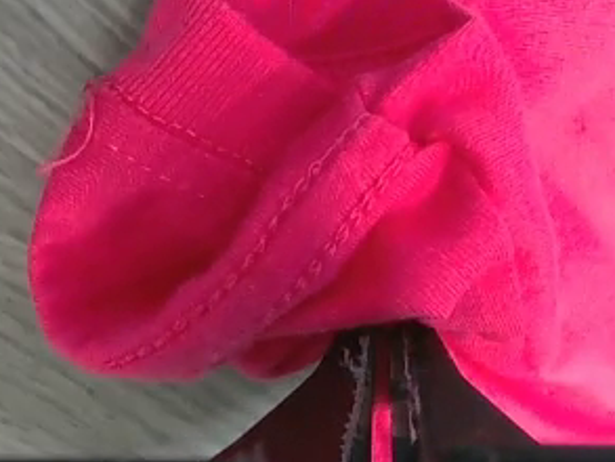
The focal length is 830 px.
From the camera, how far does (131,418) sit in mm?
139

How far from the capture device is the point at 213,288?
0.125 meters

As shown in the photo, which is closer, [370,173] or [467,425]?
[467,425]

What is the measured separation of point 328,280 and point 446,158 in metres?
0.027

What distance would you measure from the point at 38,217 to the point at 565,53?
9.3 centimetres

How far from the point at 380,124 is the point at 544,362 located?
0.208 ft

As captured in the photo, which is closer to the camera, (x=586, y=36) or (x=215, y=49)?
(x=215, y=49)

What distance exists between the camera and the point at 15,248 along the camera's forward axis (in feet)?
0.413

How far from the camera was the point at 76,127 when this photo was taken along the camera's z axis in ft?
0.411

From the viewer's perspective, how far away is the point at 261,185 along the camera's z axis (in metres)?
0.131

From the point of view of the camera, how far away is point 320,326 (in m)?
0.131

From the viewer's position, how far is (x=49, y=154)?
0.410ft

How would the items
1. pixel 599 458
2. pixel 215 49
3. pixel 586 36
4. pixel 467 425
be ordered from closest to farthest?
pixel 599 458, pixel 467 425, pixel 215 49, pixel 586 36

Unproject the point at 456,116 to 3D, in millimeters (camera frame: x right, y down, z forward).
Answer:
(24, -18, 131)

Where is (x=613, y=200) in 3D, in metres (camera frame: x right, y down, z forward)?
(0.064, -0.006, 0.166)

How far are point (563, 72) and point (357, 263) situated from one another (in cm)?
5.5

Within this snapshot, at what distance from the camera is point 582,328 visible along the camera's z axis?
0.168 meters

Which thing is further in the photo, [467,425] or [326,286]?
[326,286]

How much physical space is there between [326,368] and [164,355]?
0.092 feet

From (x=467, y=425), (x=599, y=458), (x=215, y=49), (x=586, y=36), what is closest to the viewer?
(x=599, y=458)

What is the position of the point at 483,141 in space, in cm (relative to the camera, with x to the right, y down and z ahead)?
(2.9, -1.5, 13.2)

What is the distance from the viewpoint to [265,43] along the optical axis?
4.99 inches

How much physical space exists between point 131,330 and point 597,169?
9.6 centimetres
